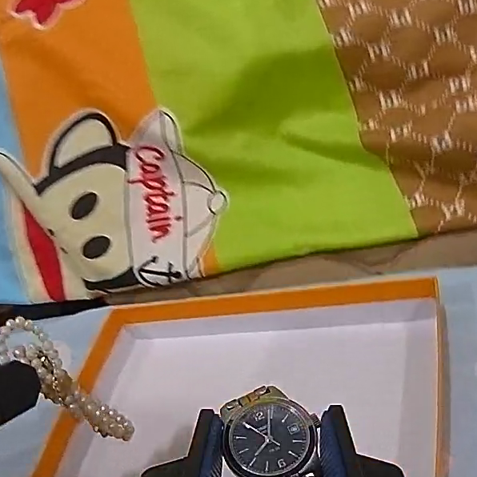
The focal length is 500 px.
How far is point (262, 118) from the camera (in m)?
0.363
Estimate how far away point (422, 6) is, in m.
0.299
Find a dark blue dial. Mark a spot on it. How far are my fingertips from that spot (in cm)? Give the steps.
Where the fingertips would meet: at (276, 441), depth: about 12.9 cm
Dark blue dial: at (270, 435), depth: about 11.3 cm
Forward = object depth - fingertip depth = 11.3 - 12.9 = -1.6 cm
Right of the fingertips: about -0.1 cm
Down from the fingertips: about -0.6 cm
Total distance = sqrt(forward^2 + right^2 + down^2) = sqrt((-1.6)^2 + (-0.1)^2 + (-0.6)^2) = 1.7 cm
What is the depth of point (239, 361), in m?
0.284
